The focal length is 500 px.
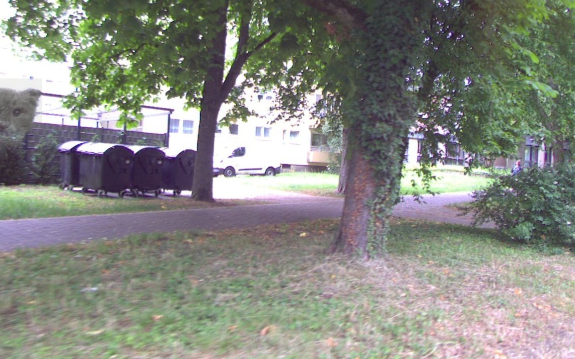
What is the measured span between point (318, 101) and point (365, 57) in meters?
6.65

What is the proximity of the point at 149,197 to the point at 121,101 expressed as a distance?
2.71 m

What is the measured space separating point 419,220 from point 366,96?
632cm

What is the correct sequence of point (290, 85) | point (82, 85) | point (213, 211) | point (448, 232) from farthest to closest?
1. point (82, 85)
2. point (213, 211)
3. point (290, 85)
4. point (448, 232)

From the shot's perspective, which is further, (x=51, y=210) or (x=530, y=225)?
(x=51, y=210)

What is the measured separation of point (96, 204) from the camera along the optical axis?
11.4 meters

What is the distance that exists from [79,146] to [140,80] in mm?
2570

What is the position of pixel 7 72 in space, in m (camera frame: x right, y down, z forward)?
(-29.68, -10.95, 51.56)

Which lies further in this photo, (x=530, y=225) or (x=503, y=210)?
(x=503, y=210)

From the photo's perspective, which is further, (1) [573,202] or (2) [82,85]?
(2) [82,85]

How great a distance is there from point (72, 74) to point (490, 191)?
33.6 ft

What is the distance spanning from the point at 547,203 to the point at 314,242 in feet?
14.1

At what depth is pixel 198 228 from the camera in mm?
8260

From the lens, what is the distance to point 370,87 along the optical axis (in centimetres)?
547

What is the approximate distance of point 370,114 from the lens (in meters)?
5.45

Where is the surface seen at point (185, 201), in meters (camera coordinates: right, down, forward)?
(-2.55, 0.53, 12.42)

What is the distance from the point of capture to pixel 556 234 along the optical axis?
8.60 m

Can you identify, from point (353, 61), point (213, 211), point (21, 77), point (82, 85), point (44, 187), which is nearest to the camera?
point (353, 61)

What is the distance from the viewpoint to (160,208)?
11.3 metres

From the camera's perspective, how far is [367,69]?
17.9 feet

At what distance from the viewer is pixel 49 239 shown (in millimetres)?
6990

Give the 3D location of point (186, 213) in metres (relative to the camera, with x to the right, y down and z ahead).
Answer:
(-2.16, 0.70, 10.55)

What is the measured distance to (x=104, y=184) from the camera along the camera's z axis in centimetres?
1319
